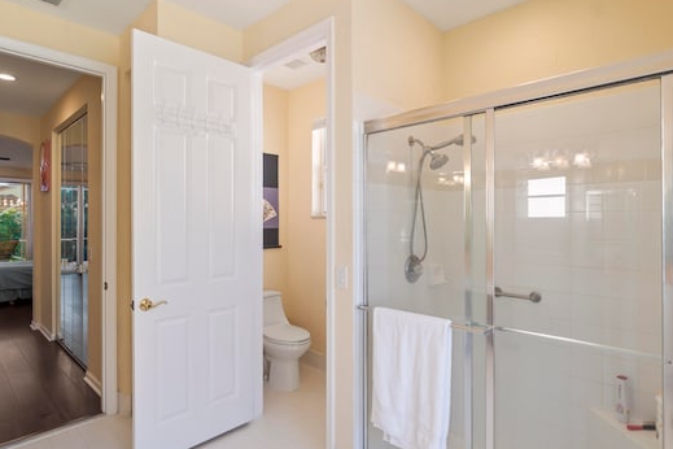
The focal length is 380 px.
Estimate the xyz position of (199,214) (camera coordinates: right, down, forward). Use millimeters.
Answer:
(-821, -59, 2232)

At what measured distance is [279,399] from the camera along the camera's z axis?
2.88 meters

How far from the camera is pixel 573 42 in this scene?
6.91 feet

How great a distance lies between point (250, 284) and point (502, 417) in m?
1.61

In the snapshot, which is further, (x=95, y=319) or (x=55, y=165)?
(x=55, y=165)

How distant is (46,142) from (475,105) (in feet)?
16.3

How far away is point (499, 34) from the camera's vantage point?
2.39 m

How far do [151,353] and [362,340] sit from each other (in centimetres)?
114

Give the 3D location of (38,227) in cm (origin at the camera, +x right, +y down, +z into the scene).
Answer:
(-381, 4, 475)

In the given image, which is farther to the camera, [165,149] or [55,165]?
[55,165]

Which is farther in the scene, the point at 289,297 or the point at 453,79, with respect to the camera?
the point at 289,297

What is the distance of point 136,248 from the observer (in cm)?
196

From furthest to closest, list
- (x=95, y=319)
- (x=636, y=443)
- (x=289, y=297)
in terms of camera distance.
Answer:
(x=289, y=297)
(x=95, y=319)
(x=636, y=443)

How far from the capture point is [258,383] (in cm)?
257

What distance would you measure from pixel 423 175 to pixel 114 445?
240 centimetres

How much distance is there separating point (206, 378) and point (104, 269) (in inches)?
42.9

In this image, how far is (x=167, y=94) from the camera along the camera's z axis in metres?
2.08

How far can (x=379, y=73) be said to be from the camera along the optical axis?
2.08m

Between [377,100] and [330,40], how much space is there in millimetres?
407

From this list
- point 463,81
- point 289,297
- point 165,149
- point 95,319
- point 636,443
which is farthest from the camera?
point 289,297

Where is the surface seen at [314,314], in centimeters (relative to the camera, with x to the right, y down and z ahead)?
(-21, 83, 349)

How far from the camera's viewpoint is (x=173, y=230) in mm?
2113

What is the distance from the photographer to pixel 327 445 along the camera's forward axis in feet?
6.81
